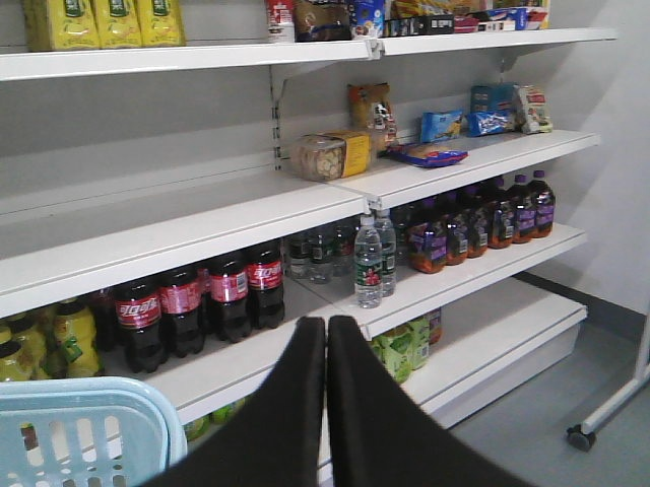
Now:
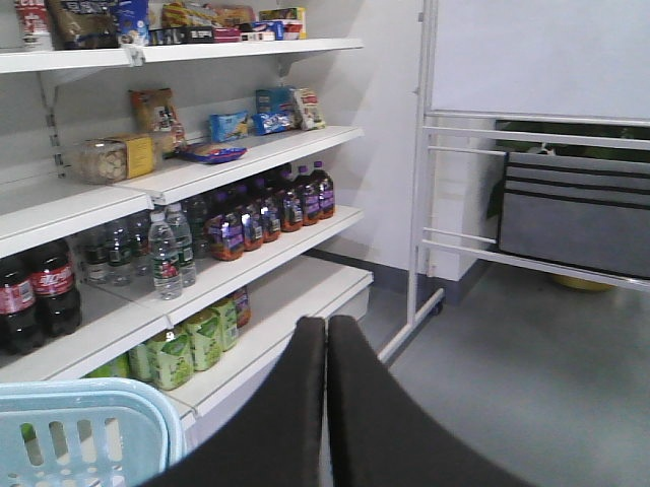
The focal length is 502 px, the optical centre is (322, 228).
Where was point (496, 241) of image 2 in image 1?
out of view
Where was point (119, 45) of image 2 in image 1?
[352, 36]
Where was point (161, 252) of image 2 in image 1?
[366, 257]
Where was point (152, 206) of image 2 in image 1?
[368, 210]
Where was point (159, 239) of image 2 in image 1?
[366, 244]
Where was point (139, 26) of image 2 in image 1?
[376, 16]
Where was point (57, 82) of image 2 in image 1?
[288, 75]
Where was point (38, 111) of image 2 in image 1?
[265, 103]
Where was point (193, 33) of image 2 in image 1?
[433, 23]
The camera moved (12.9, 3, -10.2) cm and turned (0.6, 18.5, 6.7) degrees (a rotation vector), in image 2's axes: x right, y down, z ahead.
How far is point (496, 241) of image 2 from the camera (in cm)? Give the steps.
Same point in image 1: out of view, so can't triangulate
Depth by eye ≈ 145.1 cm
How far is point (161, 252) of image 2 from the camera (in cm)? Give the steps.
Same point in image 1: (366, 257)
Lens distortion: small
With the camera's turn undone = (366, 257) rotated by (-0.6, -18.5, -6.7) degrees = (205, 267)
Disparity in x = 205 - 161 = 44 px
Pixels from centre = 205 - 322 = -117 px
Depth = (focal length · move right - pixels from centre · move ahead) / disparity = (502 · 12.9 - (-117) · (-10.2)) / 44 = (6475.8 - 1193.4) / 44 = 5282.4 / 44 = 120.1 cm
